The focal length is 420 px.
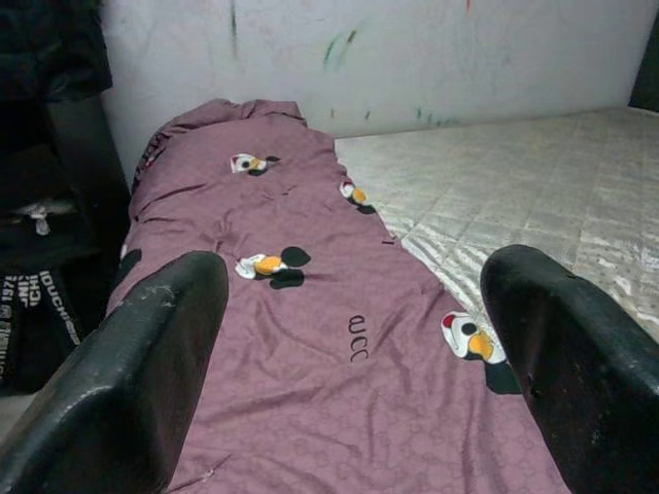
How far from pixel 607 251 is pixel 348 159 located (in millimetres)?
681

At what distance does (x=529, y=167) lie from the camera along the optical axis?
1.08 m

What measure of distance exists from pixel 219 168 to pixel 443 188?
0.53m

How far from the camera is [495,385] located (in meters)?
0.46

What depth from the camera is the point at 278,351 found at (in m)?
0.51

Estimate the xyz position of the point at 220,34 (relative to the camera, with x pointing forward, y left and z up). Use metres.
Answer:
(1.161, 0.313, 0.586)

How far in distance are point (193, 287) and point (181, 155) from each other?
1.04 m

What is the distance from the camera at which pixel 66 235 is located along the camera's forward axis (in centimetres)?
96.2

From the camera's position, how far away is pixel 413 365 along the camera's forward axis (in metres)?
0.48

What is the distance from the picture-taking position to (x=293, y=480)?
36.3cm

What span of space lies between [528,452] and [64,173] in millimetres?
983

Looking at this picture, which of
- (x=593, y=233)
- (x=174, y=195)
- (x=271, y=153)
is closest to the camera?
(x=593, y=233)

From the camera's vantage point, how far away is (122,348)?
0.06 m

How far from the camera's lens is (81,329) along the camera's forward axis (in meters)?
0.97

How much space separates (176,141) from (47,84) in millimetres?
329

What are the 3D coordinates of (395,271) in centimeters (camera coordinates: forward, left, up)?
(64.4, -9.6, -4.0)

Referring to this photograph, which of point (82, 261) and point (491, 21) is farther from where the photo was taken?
point (491, 21)

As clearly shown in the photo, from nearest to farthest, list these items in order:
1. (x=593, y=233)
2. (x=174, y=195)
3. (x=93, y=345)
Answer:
(x=93, y=345) → (x=593, y=233) → (x=174, y=195)

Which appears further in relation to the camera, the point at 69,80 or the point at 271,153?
the point at 271,153

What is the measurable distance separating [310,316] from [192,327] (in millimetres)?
496

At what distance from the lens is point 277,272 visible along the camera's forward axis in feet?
2.17

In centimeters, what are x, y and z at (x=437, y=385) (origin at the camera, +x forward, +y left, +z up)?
(45.3, -11.2, -15.2)

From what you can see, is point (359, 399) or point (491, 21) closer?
point (359, 399)
